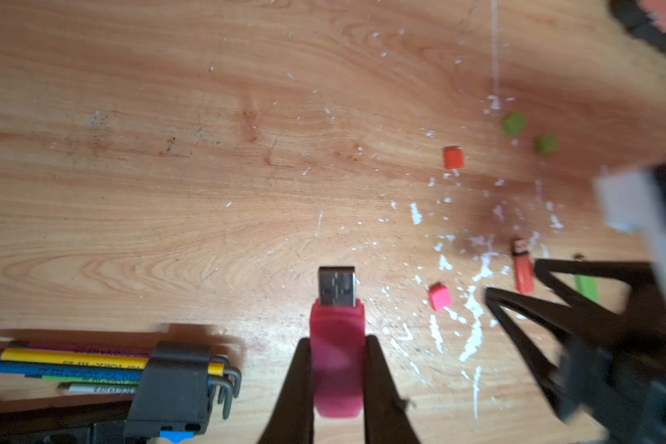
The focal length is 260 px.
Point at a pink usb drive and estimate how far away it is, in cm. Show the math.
Location: (337, 314)
Edge pixels: (337, 267), (337, 417)
Span in the image = 417 - 267 = 150 px
True span ~ 5.1 cm
Depth = focal length * true span / span in the image = 260 * 5.1 / 150 = 8.8 cm
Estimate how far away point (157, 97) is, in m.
0.196
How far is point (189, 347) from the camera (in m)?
0.190
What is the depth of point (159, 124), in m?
0.196
